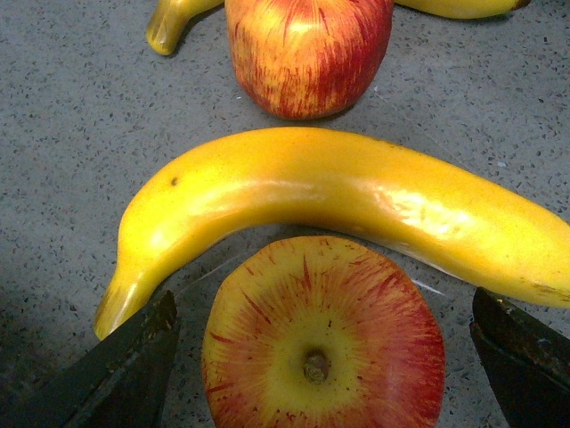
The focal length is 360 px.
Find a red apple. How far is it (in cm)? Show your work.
Location: (324, 343)
Endpoints: (205, 331), (439, 331)
Span in the image = 439 - 205 = 234 px
True span ≈ 6.2 cm
Depth = focal length * true span / span in the image = 360 * 6.2 / 234 = 9.5 cm
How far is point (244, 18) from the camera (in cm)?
12.8
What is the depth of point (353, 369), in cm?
8.7
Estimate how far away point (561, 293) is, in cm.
12.2
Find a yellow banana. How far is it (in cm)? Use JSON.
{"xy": [338, 192], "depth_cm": 13.1}
